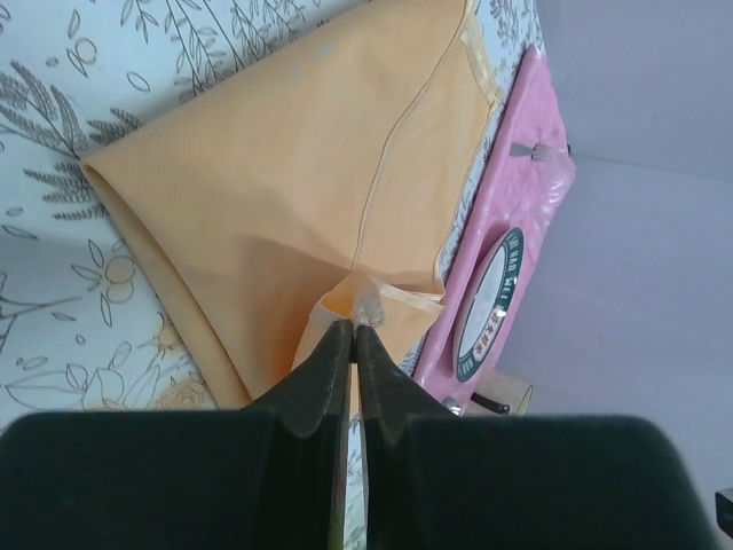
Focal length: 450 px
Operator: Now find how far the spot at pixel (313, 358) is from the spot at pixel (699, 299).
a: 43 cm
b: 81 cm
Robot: b
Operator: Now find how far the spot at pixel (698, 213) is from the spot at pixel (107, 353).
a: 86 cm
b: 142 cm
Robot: a
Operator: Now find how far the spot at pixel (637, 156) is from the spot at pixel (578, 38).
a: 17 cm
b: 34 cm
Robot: b
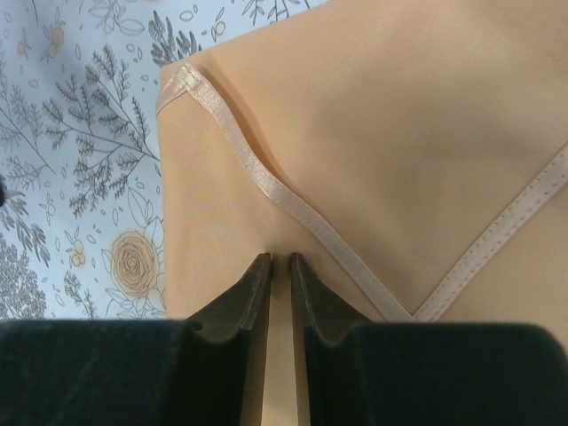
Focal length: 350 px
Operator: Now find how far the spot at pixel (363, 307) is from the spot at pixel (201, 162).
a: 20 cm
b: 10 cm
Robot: b
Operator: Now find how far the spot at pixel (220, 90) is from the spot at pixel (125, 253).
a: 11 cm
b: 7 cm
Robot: a
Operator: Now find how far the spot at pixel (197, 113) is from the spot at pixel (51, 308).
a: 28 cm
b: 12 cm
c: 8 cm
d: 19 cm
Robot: d
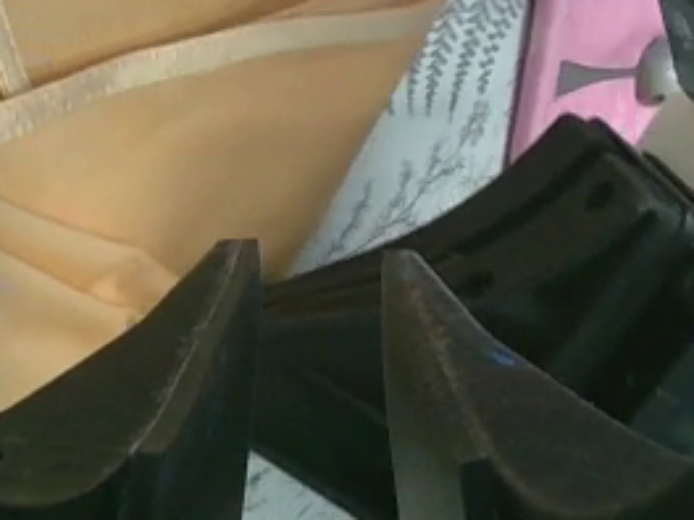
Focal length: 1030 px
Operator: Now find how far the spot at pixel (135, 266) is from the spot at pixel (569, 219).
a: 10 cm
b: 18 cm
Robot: a
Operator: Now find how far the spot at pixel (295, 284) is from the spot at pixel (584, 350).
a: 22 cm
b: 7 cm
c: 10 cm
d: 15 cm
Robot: b
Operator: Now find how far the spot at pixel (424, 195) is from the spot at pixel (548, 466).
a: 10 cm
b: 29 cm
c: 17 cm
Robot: b
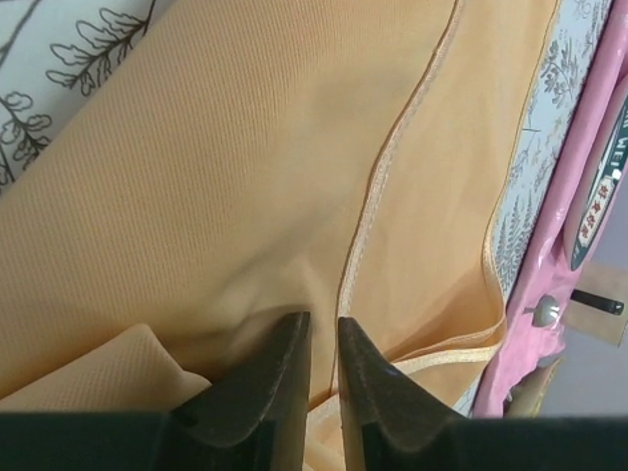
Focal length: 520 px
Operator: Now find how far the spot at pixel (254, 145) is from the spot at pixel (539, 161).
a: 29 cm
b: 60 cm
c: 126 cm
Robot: a
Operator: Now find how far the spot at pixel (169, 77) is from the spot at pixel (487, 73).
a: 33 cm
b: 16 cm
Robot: b
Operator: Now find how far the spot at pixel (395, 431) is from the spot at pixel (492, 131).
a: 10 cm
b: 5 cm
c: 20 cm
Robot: c
